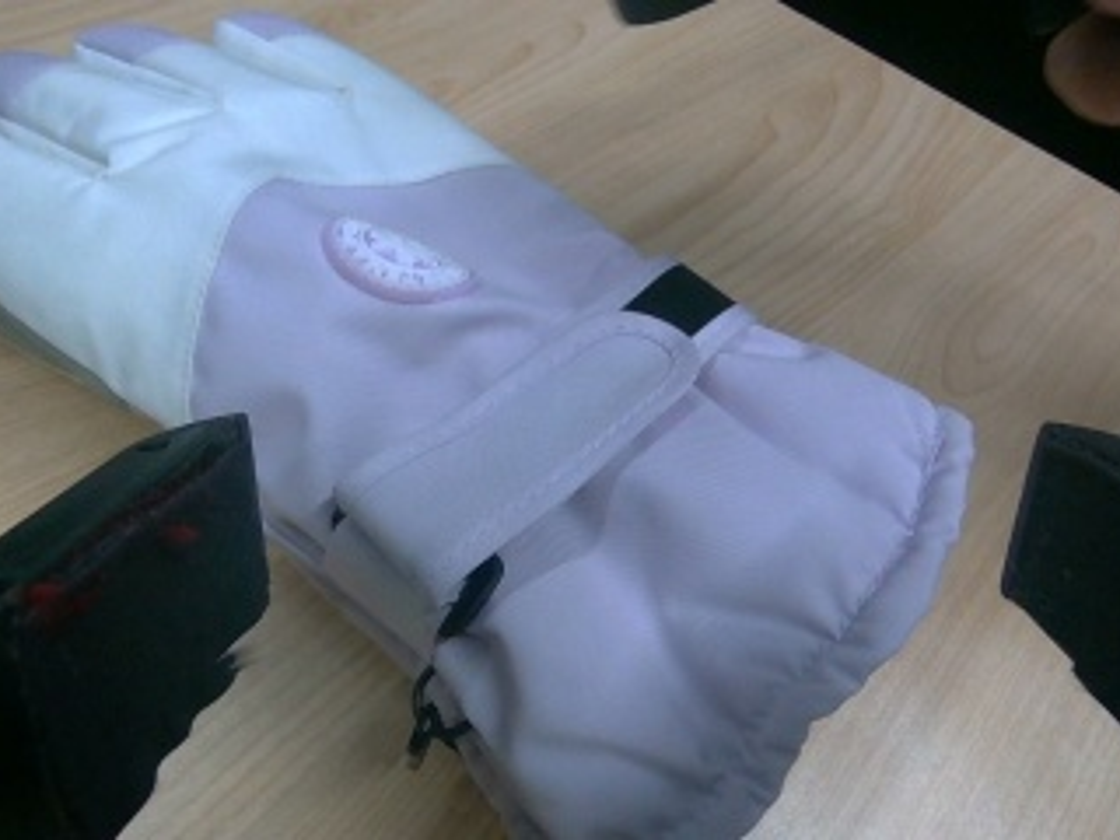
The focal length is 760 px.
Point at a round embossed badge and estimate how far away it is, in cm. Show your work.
Position in the image: (390, 267)
Opposite edges: (328, 235), (450, 296)
Size in the image = √((450 − 328)² + (296 − 235)²) = 136 px
True size ≈ 2.6 cm
Distance from the camera = focal length × true size ÷ size in the image = 760 × 2.6 ÷ 136 = 14.5 cm
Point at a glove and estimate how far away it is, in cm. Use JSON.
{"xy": [610, 498], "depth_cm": 13.2}
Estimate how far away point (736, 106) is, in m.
0.328
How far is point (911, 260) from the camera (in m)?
0.286
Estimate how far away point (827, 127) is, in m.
0.328
